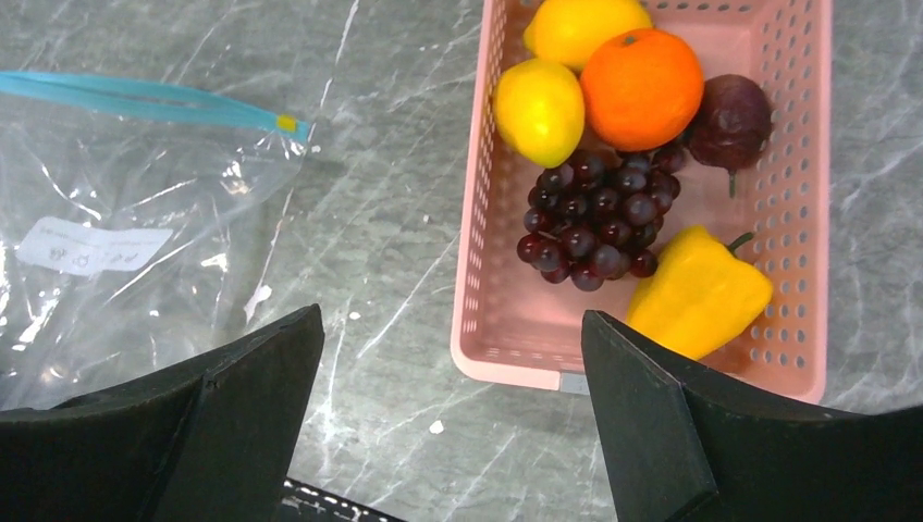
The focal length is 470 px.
In the real world, how wide is the round fruit at (537,95)? No need to be exact. Don't use digits. six centimetres
Of the orange ball at (642,78) and the zipper at (148,100), which is a longer way from the camera? the zipper
How far does the camera sit from the round fruit at (537,95)? No need to be exact. Don't use digits. twenty-eight centimetres
Is the basket at (754,38) or the pepper at (703,298) the nearer one? the pepper
